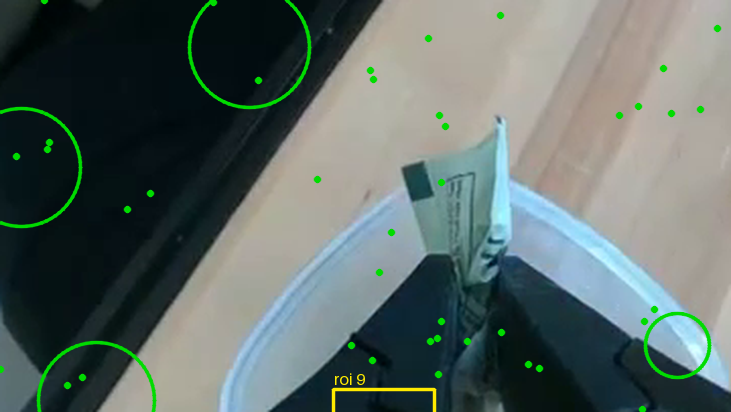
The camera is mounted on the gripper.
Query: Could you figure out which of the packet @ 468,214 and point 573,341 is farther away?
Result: the packet @ 468,214
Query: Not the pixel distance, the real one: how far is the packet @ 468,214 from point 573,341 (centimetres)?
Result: approximately 4.0 centimetres
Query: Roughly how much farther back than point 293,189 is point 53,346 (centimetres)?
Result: approximately 23.3 centimetres
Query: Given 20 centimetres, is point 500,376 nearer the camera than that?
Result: yes
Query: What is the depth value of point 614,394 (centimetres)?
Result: approximately 6.4 centimetres
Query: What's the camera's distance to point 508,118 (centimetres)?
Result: approximately 20.8 centimetres
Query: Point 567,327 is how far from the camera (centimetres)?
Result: approximately 7.9 centimetres
